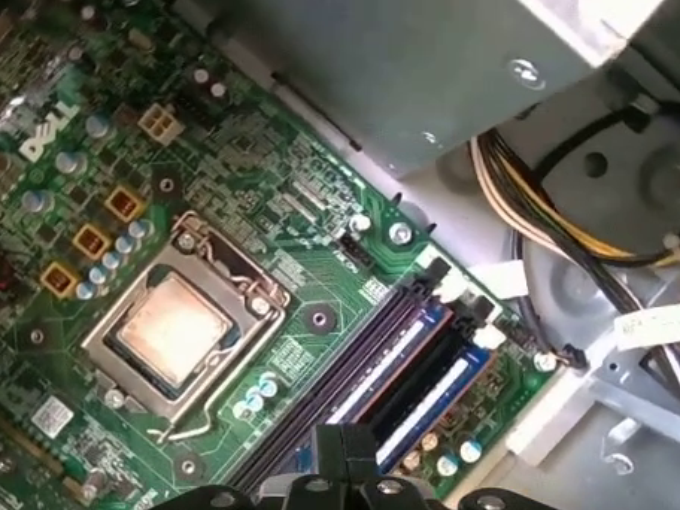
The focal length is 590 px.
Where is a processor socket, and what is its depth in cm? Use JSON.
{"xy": [181, 333], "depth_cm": 21.4}
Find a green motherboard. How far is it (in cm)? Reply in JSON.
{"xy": [137, 266], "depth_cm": 21.5}
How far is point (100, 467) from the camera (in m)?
0.22
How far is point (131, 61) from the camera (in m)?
0.21
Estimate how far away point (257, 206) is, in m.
0.22
